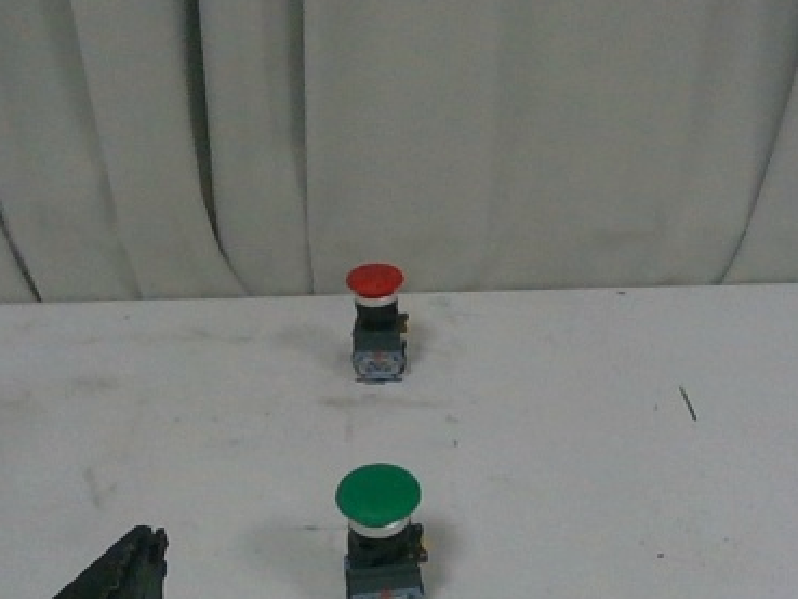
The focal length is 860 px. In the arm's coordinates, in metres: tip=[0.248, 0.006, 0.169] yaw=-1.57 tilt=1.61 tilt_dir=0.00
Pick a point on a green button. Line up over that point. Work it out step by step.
Green button: at (379, 494)
Where the gripper would land: below the image
Error right in the image ≈ -0.027 m
Error up in the image ≈ 0.226 m
Image right, in the arm's axes = (cos(yaw), sin(yaw)) = (cos(-1.57), sin(-1.57)) = (0.001, -1.000)
Image up, in the arm's axes = (-sin(yaw), cos(yaw)) = (1.000, 0.001)
Move = error right · image right + error up · image up = -0.027 · (0.001, -1.000) + 0.226 · (1.000, 0.001) = (0.226, 0.027) m
Goal = tip + move = (0.248, 0.006) + (0.226, 0.027) = (0.474, 0.033) m
Length of the move = √(0.226² + 0.027²) = 0.228 m
Lined up before the move (within 0.02 m)? 0.228 ≥ 0.02, so no
